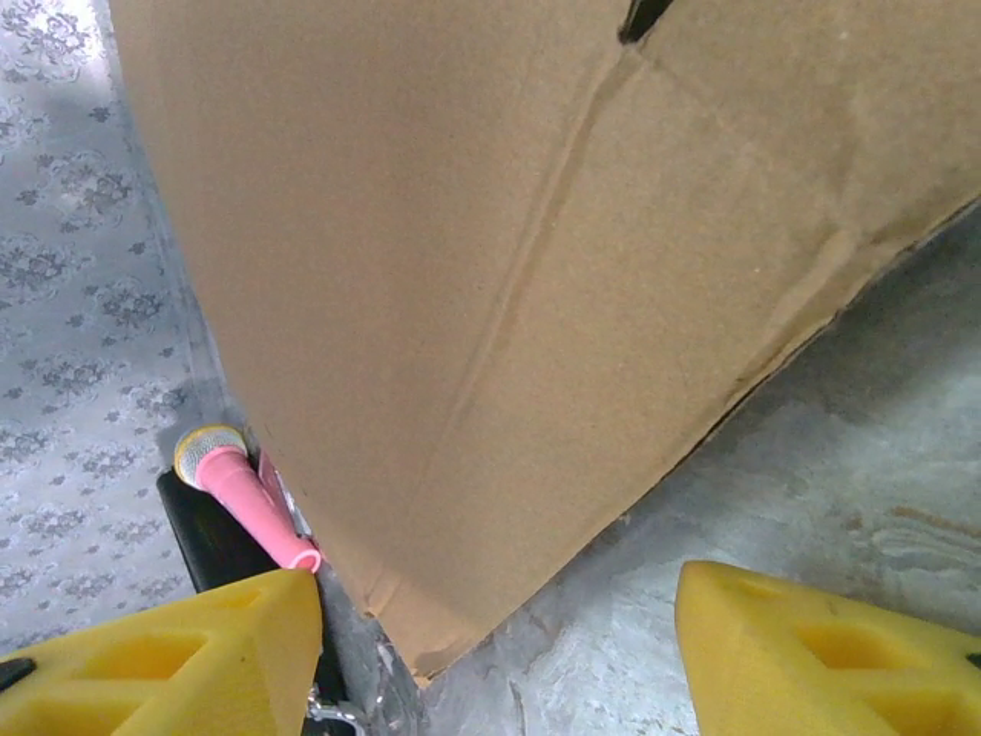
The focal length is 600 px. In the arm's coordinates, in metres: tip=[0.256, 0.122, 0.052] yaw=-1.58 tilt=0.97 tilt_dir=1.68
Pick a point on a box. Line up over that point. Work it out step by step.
Box: at (506, 276)
Spot straight below the gripper: (663, 496)
Offset right in the image ≈ -0.034 m
Offset up in the image ≈ 0.035 m
Image right, in the arm's axes = (cos(yaw), sin(yaw)) = (cos(-1.58), sin(-1.58)) = (-0.009, -1.000)
Image up, in the arm's axes = (-sin(yaw), cos(yaw)) = (1.000, -0.009)
Move = offset right × image right + offset up × image up = -0.034 × (-0.009, -1.000) + 0.035 × (1.000, -0.009) = (0.035, 0.034) m
Goal = tip + move = (0.256, 0.122) + (0.035, 0.034) = (0.291, 0.156) m
Length of the move = √(0.035² + 0.034²) = 0.049 m
Lined up before the move (within 0.02 m)? 0.049 ≥ 0.02, so no
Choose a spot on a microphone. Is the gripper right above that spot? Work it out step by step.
Microphone: at (238, 489)
Spot straight below the gripper: (663, 496)
Offset right in the image ≈ -0.309 m
Offset up in the image ≈ -0.205 m
Image right, in the arm's axes = (cos(yaw), sin(yaw)) = (cos(-1.58), sin(-1.58)) = (-0.009, -1.000)
Image up, in the arm's axes = (-sin(yaw), cos(yaw)) = (1.000, -0.009)
Move = offset right × image right + offset up × image up = -0.309 × (-0.009, -1.000) + (-0.205) × (1.000, -0.009) = (-0.202, 0.311) m
Goal = tip + move = (0.256, 0.122) + (-0.202, 0.311) = (0.054, 0.433) m
Length of the move = √((-0.202)² + 0.311²) = 0.371 m
Lined up (within 0.02 m)? 0.371 ≥ 0.02, so no
